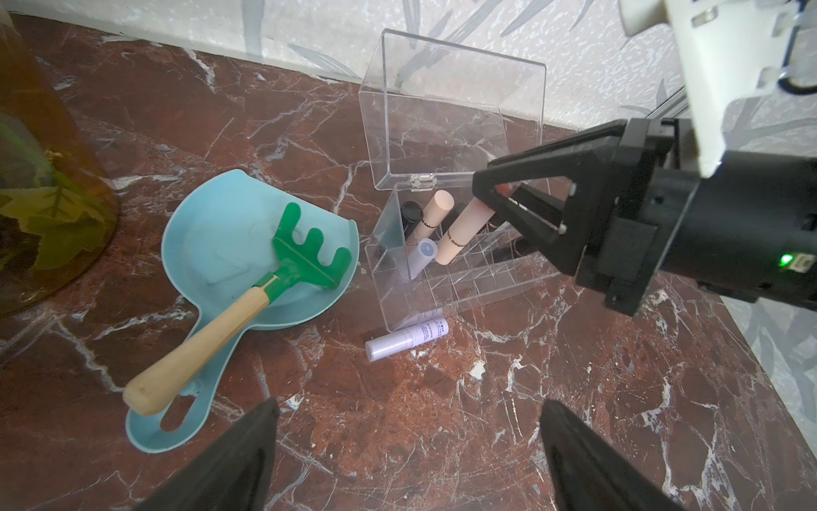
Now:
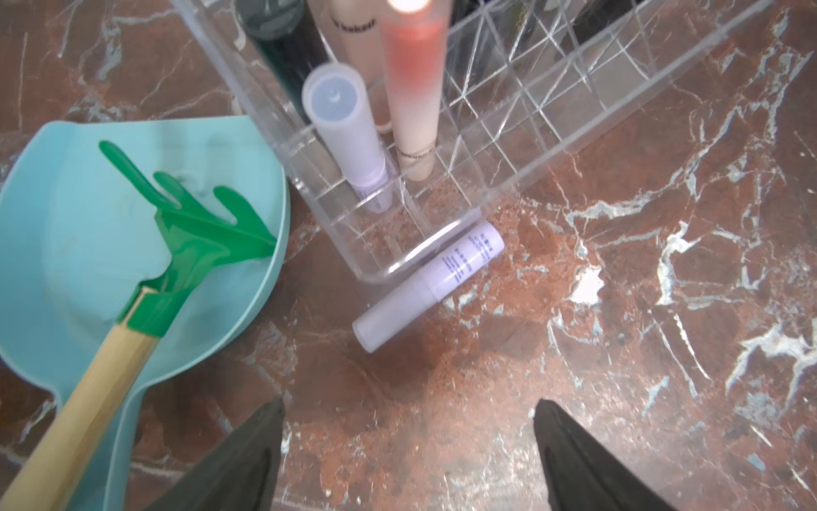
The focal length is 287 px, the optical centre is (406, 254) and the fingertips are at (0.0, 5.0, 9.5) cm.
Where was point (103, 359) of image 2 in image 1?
[247, 300]
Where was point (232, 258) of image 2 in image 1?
[308, 281]
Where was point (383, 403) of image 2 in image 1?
[364, 397]
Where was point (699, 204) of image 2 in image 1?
[527, 349]
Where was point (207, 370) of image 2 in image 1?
[264, 340]
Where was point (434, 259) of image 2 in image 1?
[416, 325]
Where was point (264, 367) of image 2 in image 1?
[301, 350]
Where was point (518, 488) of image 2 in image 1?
[424, 473]
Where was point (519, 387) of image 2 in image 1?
[437, 411]
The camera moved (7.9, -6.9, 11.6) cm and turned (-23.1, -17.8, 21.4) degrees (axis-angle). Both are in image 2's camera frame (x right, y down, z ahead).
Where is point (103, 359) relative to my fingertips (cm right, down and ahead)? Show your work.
Match in image 1: (247, 300)
Lens distortion: small
Without the rotation = (247, 300) rotated by (23.1, 17.8, -21.4) degrees = (353, 219)
Parallax in x = 353 − 103 = 250 px
Pixels from centre = 353 − 406 = -53 px
Depth = (focal length × move right − pixels from centre × move ahead) ÷ parallax = (287 × 7.9 − (-53) × 11.6) ÷ 250 = (2267.3 − (-614.8)) ÷ 250 = 2882.1 ÷ 250 = 11.5 cm
Right of the camera ≈ -12.2 cm
Down from the camera ≈ 4.0 cm
From the fingertips = (right, down, depth) − fingertips = (-12.2, 4.0, 11.5) − (0.0, 5.0, 9.5) = (-12.2, -1.0, 2.0) cm
If I closed now, would that point be between the fingertips? no
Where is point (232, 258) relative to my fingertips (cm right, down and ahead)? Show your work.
Match in image 1: (308, 281)
Lens distortion: small
Without the rotation = (308, 281) rotated by (23.1, 17.8, -21.4) degrees = (393, 183)
Parallax in x = 393 − 232 = 161 px
Pixels from centre = 393 − 406 = -13 px
Depth = (focal length × move right − pixels from centre × move ahead) ÷ parallax = (287 × 7.9 − (-13) × 11.6) ÷ 161 = (2267.3 − (-150.8)) ÷ 161 = 2418.1 ÷ 161 = 15.0 cm
Right of the camera = (x − centre x) × depth ÷ focal length = (232 − 406) × 15.0 ÷ 287 = -9.1 cm
Down from the camera = (y − centre y) × depth ÷ focal length = (258 − 254) × 15.0 ÷ 287 = 0.2 cm
From the fingertips = (right, down, depth) − fingertips = (-9.1, 0.2, 15.0) − (0.0, 5.0, 9.5) = (-9.1, -4.8, 5.5) cm
If I closed now, would that point be between the fingertips? no
